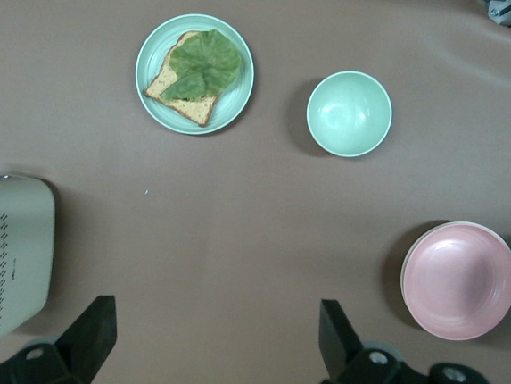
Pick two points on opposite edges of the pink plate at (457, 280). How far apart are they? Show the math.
True size ~ 19.9 cm
Edges: (432, 333), (485, 227)
Size in pixels = sqrt((485 - 432)**2 + (333 - 227)**2) = 119 px
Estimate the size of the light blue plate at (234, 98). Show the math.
True size ~ 20.2 cm
Edges: (194, 14), (194, 134)
Size in pixels = 134 - 14 = 120 px
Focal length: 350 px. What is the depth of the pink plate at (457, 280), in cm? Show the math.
Depth = focal length * true size / size in pixels = 350 * 19.9 / 119 = 58.5 cm
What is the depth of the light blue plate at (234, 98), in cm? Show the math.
Depth = focal length * true size / size in pixels = 350 * 20.2 / 120 = 58.9 cm
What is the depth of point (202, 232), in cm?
61.0
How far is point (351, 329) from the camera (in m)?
0.123
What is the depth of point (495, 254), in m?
0.579
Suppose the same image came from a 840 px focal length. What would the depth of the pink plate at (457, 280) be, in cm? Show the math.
Depth = focal length * true size / size in pixels = 840 * 19.9 / 119 = 140.5 cm
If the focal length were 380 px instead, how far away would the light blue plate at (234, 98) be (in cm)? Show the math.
Depth = focal length * true size / size in pixels = 380 * 20.2 / 120 = 64.0 cm
